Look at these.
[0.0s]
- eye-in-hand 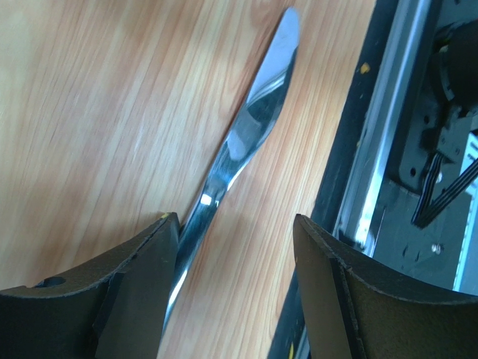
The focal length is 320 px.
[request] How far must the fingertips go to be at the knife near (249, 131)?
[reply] roughly 5.2 cm
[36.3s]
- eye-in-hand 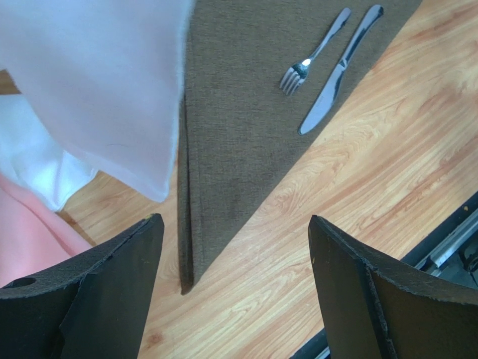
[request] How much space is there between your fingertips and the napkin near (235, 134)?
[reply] roughly 22.1 cm
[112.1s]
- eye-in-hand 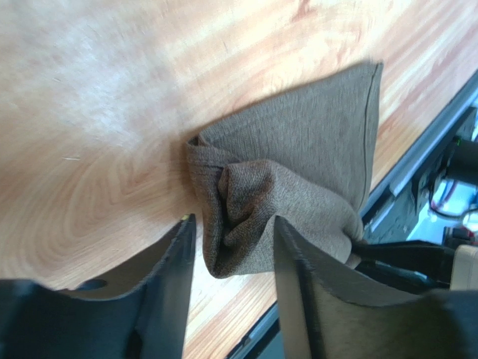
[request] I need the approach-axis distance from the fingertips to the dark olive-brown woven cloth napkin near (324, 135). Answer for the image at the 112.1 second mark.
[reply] roughly 10.5 cm
